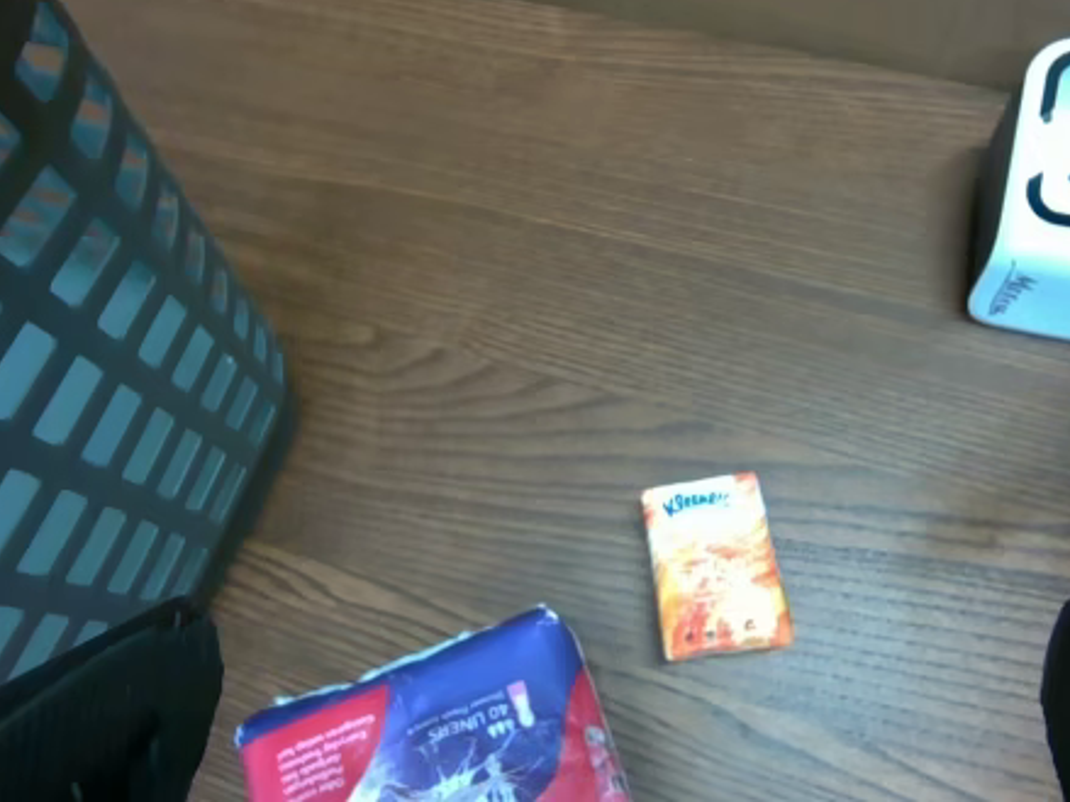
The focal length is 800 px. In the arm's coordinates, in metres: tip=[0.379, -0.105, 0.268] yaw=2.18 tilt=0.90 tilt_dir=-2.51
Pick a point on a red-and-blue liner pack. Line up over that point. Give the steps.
Red-and-blue liner pack: pixel (471, 725)
Going straight down, the gripper lands at: (627, 717)
Offset right in the picture ≈ -0.057 m
Offset up in the picture ≈ -0.005 m
Picture right, in the arm's axes = (cos(yaw), sin(yaw)) = (cos(2.18), sin(2.18)) = (-0.572, 0.820)
Picture up, in the arm's axes = (-sin(yaw), cos(yaw)) = (-0.820, -0.572)
Move = offset right × picture right + offset up × picture up = -0.057 × (-0.572, 0.820) + (-0.005) × (-0.820, -0.572) = (0.037, -0.044) m
New position = tip + move = (0.379, -0.105) + (0.037, -0.044) = (0.416, -0.149) m
Distance to move = √(0.037² + (-0.044)²) = 0.057 m
Lined up already (within 0.02 m)? 0.057 ≥ 0.02, so no
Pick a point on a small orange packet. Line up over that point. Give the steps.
Small orange packet: pixel (708, 537)
Going straight down, the gripper lands at: (627, 717)
Offset right in the picture ≈ 0.035 m
Offset up in the picture ≈ 0.071 m
Picture right, in the arm's axes = (cos(yaw), sin(yaw)) = (cos(2.18), sin(2.18)) = (-0.572, 0.820)
Picture up, in the arm's axes = (-sin(yaw), cos(yaw)) = (-0.820, -0.572)
Move = offset right × picture right + offset up × picture up = 0.035 × (-0.572, 0.820) + 0.071 × (-0.820, -0.572) = (-0.078, -0.012) m
New position = tip + move = (0.379, -0.105) + (-0.078, -0.012) = (0.301, -0.117) m
Distance to move = √((-0.078)² + (-0.012)²) = 0.079 m
Lined up already (within 0.02 m)? 0.079 ≥ 0.02, so no
